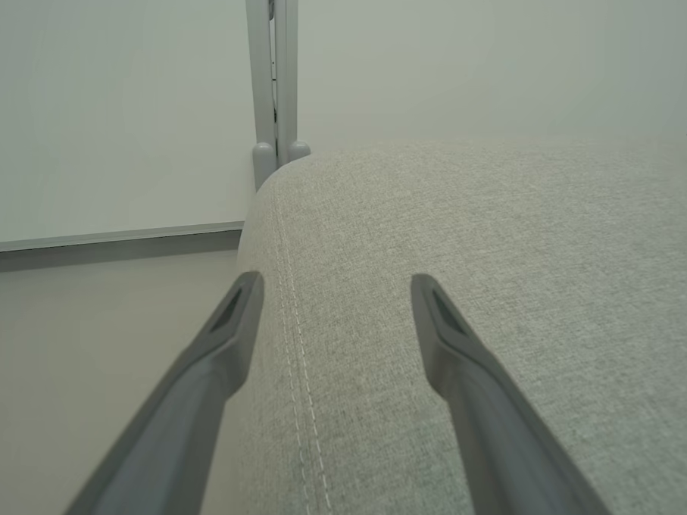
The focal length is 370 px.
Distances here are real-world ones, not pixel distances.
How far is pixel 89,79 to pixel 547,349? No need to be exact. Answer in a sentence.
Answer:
My estimate is 68 cm.
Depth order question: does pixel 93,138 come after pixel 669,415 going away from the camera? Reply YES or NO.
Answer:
YES
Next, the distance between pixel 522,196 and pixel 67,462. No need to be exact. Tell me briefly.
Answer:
Around 56 cm, point to point.
